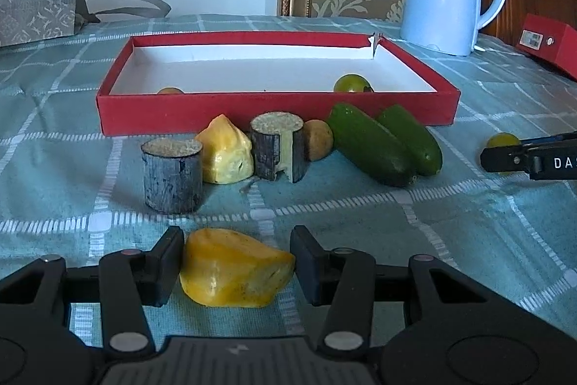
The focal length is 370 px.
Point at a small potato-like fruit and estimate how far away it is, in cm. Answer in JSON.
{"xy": [318, 139], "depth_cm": 24.1}
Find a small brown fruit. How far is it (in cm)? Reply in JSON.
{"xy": [170, 91], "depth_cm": 27.2}
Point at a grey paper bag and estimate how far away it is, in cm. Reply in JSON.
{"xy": [11, 7], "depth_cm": 48.6}
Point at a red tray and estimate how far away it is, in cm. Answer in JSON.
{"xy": [224, 108], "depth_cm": 26.6}
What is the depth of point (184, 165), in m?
0.190
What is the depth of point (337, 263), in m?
0.101
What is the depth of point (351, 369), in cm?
5.2
